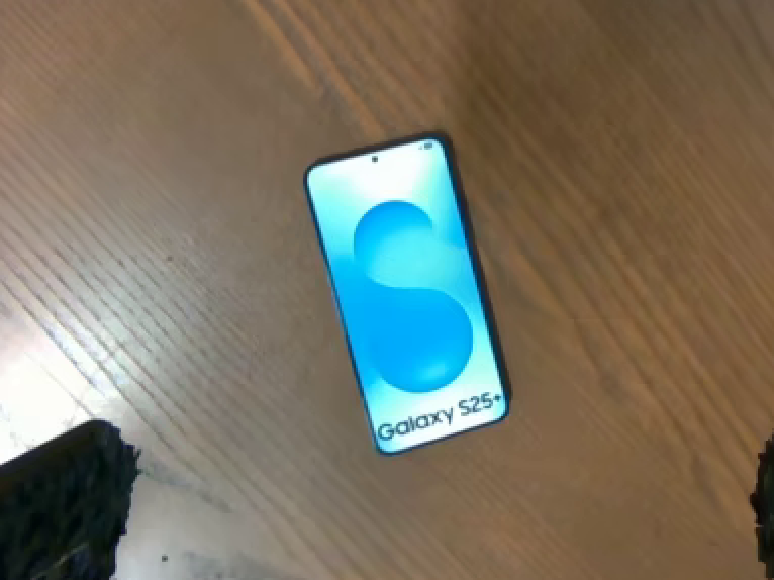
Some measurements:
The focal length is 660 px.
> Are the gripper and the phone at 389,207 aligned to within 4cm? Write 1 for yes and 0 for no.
0
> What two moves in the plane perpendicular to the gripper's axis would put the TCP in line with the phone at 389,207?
3.1cm left and 6.5cm down
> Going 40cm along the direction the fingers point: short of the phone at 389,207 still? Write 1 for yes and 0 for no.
0
